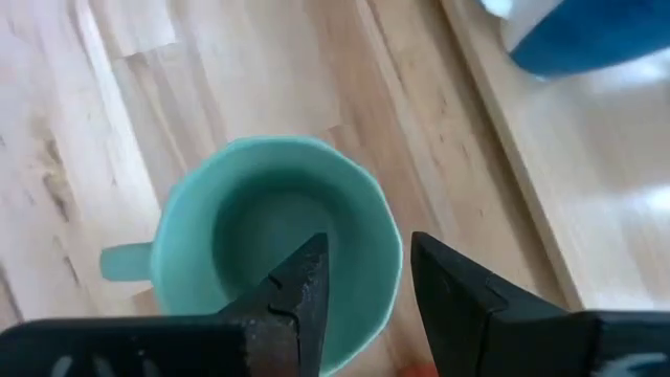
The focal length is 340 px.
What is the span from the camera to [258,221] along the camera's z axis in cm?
15.5

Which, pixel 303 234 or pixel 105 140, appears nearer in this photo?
pixel 303 234

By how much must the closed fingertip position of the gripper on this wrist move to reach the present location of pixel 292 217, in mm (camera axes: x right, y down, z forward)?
(-33, -6, 44)

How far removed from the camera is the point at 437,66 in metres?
0.24

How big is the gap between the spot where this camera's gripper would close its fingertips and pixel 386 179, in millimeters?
123

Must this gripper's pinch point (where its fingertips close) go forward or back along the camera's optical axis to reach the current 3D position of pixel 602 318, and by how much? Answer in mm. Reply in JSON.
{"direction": "back", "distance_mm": 71}

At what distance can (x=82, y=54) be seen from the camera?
8.29 inches

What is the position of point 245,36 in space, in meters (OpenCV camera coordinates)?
(-0.064, -0.103, 0.226)

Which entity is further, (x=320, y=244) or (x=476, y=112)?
(x=476, y=112)

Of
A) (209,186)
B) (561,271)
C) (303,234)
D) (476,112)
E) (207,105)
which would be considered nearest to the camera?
(209,186)

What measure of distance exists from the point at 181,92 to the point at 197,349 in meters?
0.22

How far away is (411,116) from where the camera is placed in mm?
235

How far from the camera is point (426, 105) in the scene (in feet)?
0.78

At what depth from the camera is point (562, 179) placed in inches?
7.70

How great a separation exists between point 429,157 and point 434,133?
18 millimetres

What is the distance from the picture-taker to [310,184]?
143 millimetres

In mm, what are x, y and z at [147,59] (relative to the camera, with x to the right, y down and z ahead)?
(-125, -84, 216)

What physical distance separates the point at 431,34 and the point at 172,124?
18.9 centimetres

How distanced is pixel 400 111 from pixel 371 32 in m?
0.06

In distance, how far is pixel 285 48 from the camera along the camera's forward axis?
22.9 centimetres

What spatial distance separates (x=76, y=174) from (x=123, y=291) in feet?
0.25

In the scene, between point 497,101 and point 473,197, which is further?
point 473,197

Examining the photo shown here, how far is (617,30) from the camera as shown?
138 mm

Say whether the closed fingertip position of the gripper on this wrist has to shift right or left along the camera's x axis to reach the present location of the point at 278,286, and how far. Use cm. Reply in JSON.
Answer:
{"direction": "left", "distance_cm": 2.3}

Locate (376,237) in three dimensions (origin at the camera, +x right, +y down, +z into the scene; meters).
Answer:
(0.013, 0.018, 0.129)

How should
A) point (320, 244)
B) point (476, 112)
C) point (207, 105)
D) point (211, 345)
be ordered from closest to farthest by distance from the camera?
point (211, 345) < point (320, 244) < point (207, 105) < point (476, 112)

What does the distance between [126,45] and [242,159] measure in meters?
0.16
